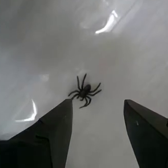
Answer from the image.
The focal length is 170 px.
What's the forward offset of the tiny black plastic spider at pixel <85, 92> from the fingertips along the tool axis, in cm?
5.2 centimeters

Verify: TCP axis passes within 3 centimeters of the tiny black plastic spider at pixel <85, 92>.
yes

